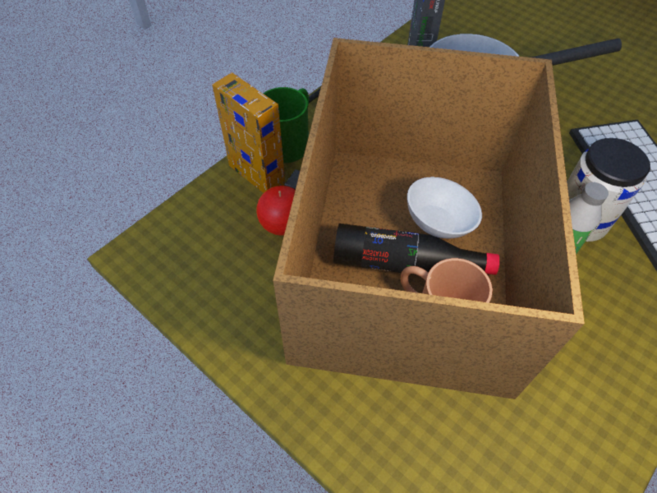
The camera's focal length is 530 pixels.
**Question:** Let me know the depth of point [15, 16]. Measure in cm.
**Answer:** approx. 241.4 cm

**Question:** What distance separates the box near [250, 131] from the camera? Measure in cm.
**Answer:** approx. 77.0 cm

**Question:** Estimate the camera's range to the bottle near [401, 250]. Measure in cm.
**Answer:** approx. 74.3 cm

**Question:** For point [190, 147] and the bowl near [443, 208], which is farther from the camera?
**Answer:** point [190, 147]

**Question:** Nearer to camera: point [498, 166], or the jar near [613, 173]?
**Answer:** the jar near [613, 173]

